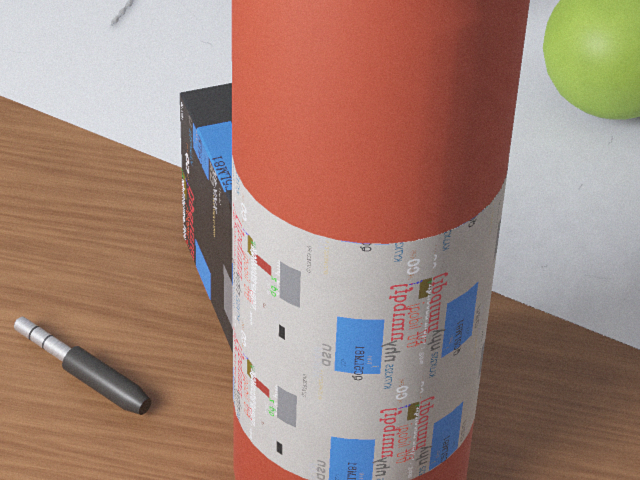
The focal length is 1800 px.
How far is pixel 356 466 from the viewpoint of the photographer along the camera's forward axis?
0.61 metres

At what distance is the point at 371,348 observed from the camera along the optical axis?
0.57 meters

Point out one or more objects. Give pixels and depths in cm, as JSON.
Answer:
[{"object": "plug", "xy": [89, 369], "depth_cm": 69.5}]

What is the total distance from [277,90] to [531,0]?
410 mm

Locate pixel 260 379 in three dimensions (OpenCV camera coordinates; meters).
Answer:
(-0.020, 0.047, 0.604)

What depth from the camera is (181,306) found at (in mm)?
736

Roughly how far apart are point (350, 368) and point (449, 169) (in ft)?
0.28

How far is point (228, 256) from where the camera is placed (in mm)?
687

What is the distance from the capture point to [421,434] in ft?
1.99

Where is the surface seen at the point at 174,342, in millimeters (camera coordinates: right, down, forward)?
(-58, 41, 721)

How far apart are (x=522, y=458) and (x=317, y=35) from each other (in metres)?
0.25

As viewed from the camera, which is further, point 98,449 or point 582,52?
point 582,52

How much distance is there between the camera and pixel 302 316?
56.8 cm

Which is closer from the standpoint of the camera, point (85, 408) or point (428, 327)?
point (428, 327)

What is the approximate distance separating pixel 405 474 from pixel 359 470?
0.057 feet

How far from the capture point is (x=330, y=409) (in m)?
0.59

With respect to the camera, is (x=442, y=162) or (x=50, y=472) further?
(x=50, y=472)

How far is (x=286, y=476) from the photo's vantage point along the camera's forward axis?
2.053 feet
